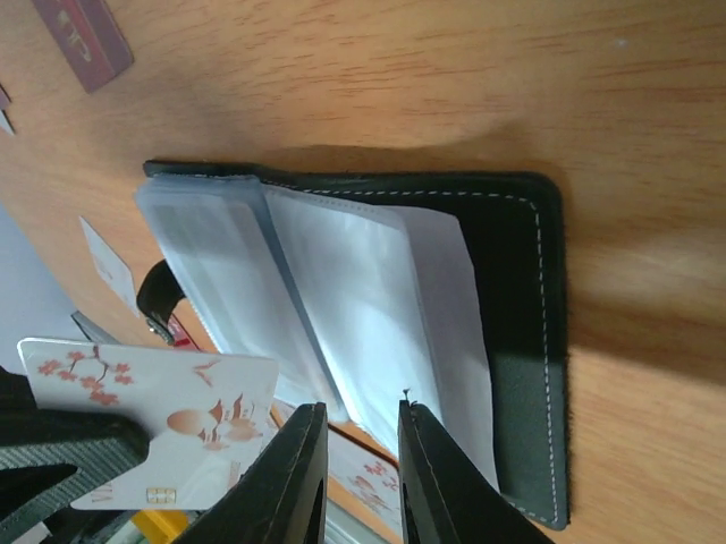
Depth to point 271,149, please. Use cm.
11.7cm.
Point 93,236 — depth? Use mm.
305mm.
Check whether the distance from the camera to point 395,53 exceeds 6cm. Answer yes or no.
Yes.
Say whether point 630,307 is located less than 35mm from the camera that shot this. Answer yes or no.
No.
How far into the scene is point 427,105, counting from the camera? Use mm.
80mm.
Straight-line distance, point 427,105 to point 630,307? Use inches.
2.0in.
